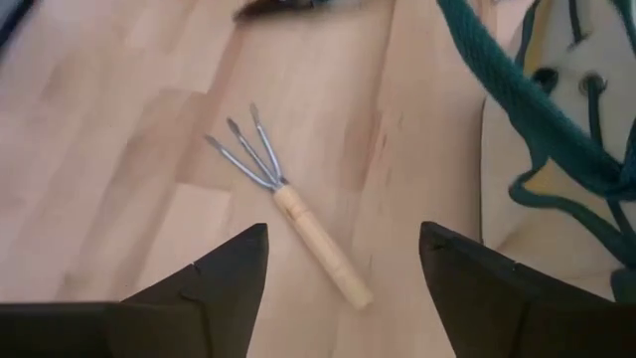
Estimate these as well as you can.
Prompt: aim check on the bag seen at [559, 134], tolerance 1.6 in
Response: No.

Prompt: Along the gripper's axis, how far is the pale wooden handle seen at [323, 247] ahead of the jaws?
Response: Estimated 0.080 m.

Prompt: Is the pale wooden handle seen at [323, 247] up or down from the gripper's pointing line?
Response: It's down.

